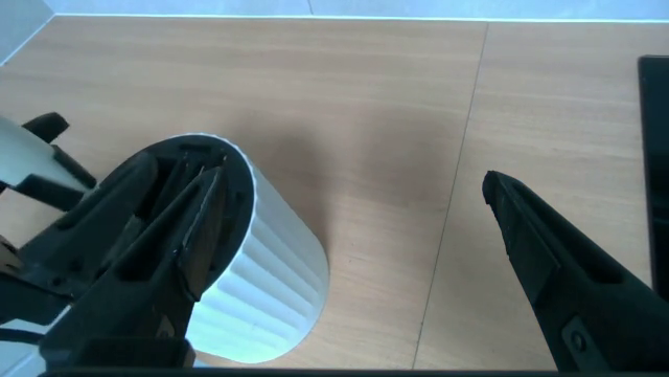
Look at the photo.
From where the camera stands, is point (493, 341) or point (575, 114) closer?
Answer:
I'd say point (493, 341).
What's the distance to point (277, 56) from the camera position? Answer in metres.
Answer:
About 0.641 metres.
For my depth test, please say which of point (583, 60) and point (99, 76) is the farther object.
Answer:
It's point (99, 76).
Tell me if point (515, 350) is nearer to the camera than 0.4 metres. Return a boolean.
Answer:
true
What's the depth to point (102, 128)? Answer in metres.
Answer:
The depth is 0.636 metres.
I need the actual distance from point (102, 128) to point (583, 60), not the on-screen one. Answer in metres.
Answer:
Just about 0.799 metres.
